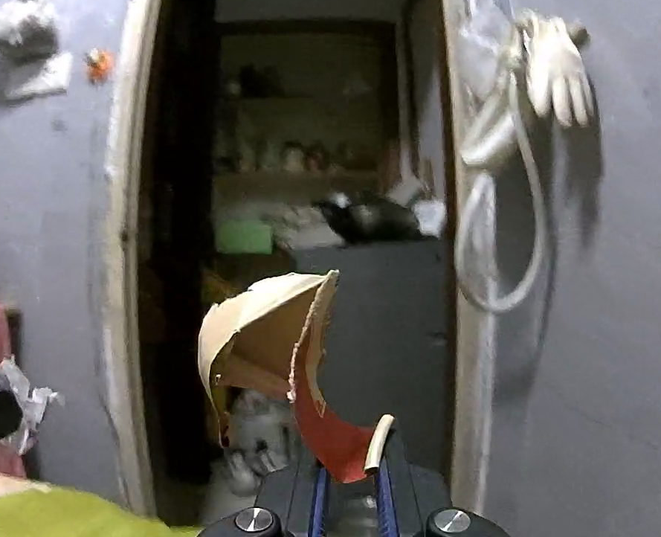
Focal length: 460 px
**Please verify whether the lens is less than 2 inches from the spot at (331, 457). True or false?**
False

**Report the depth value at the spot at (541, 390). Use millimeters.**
About 803 millimeters

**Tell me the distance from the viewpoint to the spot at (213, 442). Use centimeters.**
About 166.9 centimeters

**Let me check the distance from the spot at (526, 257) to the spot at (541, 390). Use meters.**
About 0.261 meters

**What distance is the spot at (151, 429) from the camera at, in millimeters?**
About 910 millimeters

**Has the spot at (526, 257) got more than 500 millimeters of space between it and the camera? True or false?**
True

